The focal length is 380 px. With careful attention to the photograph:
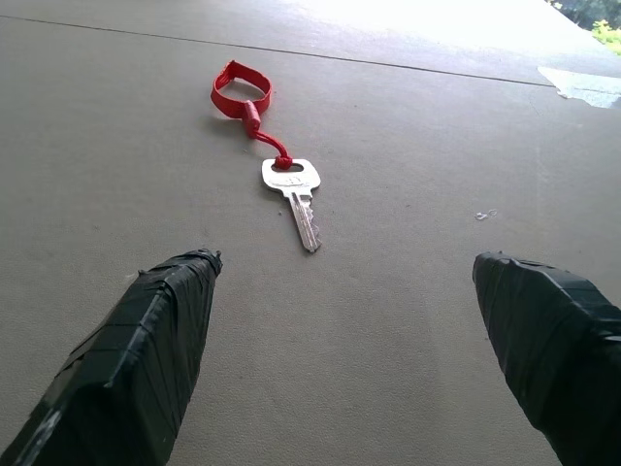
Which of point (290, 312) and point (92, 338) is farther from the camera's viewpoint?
point (290, 312)

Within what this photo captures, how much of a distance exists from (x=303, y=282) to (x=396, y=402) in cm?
5.2

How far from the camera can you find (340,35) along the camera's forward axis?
1.037 feet

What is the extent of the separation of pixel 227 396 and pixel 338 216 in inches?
3.50

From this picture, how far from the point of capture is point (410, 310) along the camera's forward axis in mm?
143

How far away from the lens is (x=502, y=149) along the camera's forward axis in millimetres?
231

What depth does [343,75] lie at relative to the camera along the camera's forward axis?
26.7cm

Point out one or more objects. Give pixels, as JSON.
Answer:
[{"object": "thin red cord keychain", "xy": [280, 147]}]

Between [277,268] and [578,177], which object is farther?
[578,177]

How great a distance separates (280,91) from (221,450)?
0.200 meters

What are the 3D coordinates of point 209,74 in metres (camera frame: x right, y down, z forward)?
(-0.060, -0.100, 0.240)

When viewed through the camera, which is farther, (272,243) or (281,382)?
(272,243)

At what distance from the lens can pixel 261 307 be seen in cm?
13.4

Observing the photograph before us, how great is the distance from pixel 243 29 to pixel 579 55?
341 mm

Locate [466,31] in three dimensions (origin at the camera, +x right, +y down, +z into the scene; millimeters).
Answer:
(160, -200, 377)

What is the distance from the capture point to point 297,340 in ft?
0.418

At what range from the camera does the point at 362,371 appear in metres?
0.124

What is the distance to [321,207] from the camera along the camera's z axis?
0.173 meters
